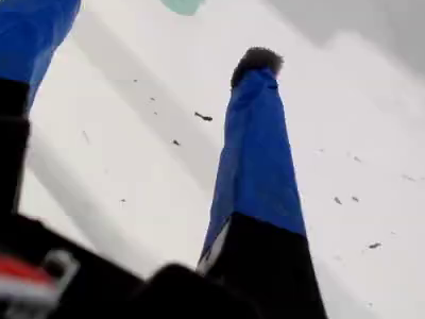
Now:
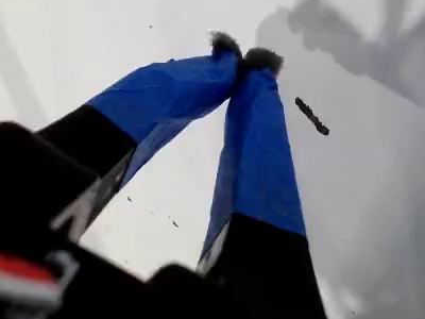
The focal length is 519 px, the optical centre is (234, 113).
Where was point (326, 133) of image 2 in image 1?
out of view
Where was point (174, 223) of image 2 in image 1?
[358, 158]
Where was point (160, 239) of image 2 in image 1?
[338, 174]
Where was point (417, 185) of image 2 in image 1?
out of view
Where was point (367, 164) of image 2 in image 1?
out of view
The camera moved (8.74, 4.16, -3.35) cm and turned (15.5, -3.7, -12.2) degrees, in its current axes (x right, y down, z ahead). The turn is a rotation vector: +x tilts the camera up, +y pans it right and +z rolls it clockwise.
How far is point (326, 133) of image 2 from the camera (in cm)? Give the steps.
Same point in image 1: out of view, so can't triangulate
Depth ≈ 18.3 cm
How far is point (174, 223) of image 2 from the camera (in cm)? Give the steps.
Same point in image 1: (358, 158)
Lens distortion: small
Without the rotation = (358, 158) rotated by (-15.5, 3.7, 12.2) degrees = (375, 340)
Shift in x = 375 − 174 = 201 px
Pixels from centre = 375 − 234 = 141 px
Depth = (focal length × move right − pixels from centre × move ahead) ÷ shift = (519 × 8.74 − 141 × (-3.35)) ÷ 201 = (4536.06 − (-472.35)) ÷ 201 = 5008.41 ÷ 201 = 24.9 cm
